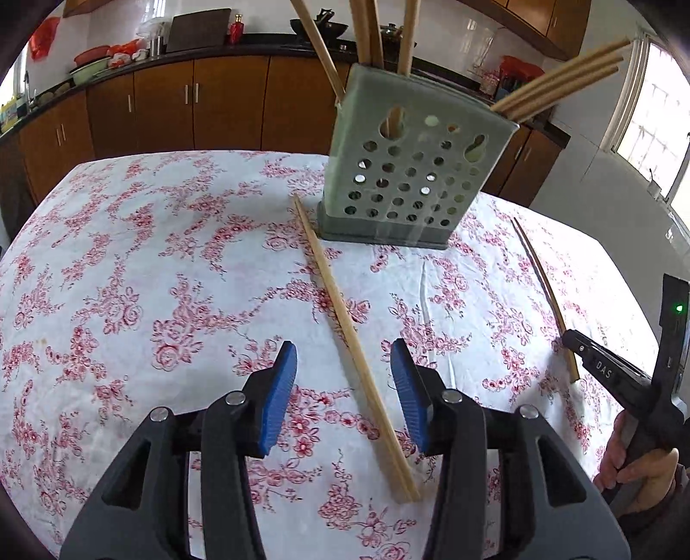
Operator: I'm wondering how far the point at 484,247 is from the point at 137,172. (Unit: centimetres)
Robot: roughly 43.9 cm
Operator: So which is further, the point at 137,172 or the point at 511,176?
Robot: The point at 511,176 is further.
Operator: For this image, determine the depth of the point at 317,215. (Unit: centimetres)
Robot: About 24.7 cm from the camera.
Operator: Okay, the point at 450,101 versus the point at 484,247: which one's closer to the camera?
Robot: Closer: the point at 450,101
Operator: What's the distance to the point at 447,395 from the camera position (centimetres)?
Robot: It's roughly 7.6 cm from the lens.
